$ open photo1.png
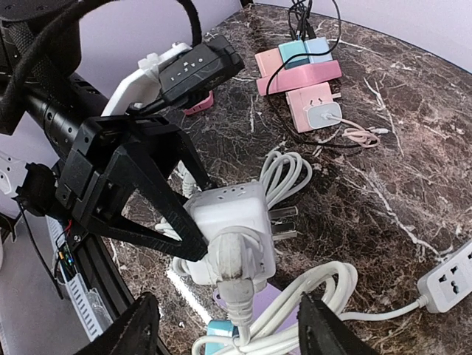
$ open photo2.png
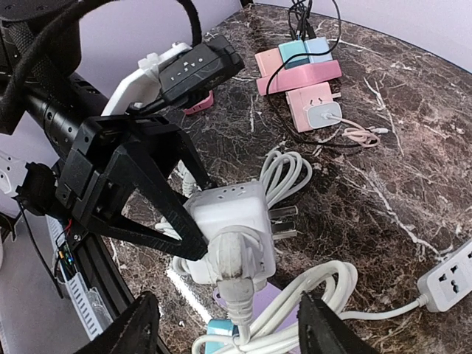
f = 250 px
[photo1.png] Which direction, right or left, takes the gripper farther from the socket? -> left
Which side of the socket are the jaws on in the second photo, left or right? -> left
